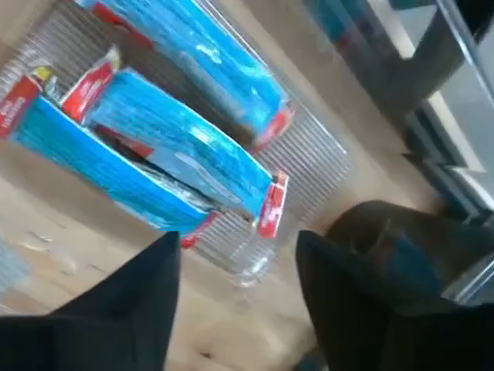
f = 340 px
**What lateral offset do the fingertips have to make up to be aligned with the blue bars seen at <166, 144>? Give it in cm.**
From here, 3.1 cm to the left.

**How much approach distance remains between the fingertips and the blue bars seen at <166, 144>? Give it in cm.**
Approx. 7.2 cm.

